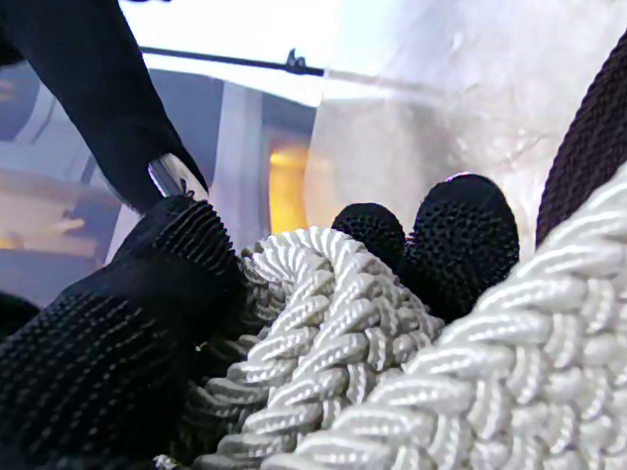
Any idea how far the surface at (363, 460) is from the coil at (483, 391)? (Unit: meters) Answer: Approx. 0.018 meters
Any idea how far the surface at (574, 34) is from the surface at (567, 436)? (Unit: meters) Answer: Approx. 0.246 meters
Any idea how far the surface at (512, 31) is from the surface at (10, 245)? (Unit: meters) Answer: Approx. 0.580 meters
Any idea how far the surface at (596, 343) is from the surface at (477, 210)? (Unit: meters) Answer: Approx. 0.042 meters
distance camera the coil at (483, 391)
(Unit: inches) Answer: Approx. 2.6 inches
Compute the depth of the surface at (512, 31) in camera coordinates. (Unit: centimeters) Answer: Approx. 32.1 centimeters
